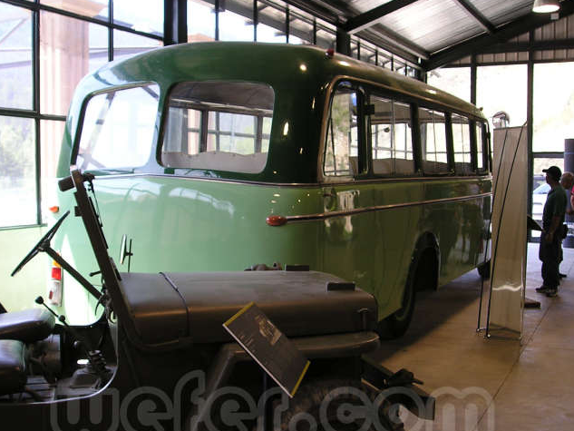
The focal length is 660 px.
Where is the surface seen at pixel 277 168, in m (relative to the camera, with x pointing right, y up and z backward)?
(-0.06, 0.33, -4.60)

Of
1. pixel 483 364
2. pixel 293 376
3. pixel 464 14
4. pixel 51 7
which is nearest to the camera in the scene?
pixel 293 376

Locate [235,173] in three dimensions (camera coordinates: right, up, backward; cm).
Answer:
(-37, 30, -470)

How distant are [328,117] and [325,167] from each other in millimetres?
369

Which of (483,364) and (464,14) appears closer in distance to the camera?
(483,364)

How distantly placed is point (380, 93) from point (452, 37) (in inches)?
531

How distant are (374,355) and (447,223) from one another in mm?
2005

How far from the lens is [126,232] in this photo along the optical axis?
5175 millimetres

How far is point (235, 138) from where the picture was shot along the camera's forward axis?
5.06 meters

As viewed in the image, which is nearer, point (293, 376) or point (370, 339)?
point (293, 376)

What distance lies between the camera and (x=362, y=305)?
319cm

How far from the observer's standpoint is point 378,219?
5.51 m

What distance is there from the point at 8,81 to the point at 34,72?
353mm

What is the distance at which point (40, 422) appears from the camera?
8.53 feet

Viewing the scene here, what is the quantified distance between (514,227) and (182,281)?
424 centimetres

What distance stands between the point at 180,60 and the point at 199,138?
2.00 feet

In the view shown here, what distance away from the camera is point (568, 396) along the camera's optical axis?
4.99 meters

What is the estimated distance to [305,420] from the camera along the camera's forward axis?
2877 mm

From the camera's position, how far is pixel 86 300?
5436 mm

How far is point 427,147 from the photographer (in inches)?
263

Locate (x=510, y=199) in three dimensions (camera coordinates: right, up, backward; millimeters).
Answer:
(2183, 159, -6470)

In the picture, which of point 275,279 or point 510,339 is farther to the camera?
point 510,339

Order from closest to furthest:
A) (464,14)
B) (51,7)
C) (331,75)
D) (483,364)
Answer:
(331,75)
(483,364)
(51,7)
(464,14)
